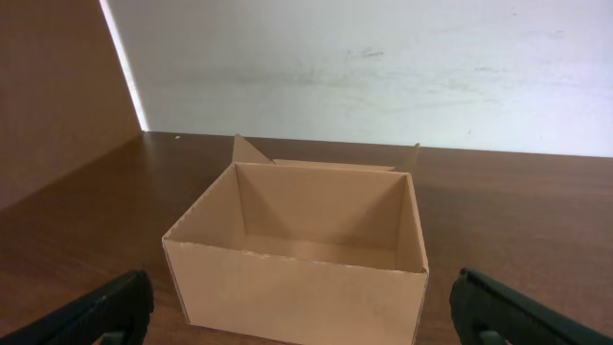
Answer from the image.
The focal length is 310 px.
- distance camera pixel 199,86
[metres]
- Depth: 0.673 metres.
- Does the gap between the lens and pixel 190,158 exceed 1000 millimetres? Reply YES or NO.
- NO.
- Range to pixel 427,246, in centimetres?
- Depth: 36.0 centimetres.
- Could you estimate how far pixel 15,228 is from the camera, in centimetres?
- That's 42.5 centimetres.
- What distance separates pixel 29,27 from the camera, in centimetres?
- That's 50.1 centimetres.
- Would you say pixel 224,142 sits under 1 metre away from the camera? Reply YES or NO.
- YES.
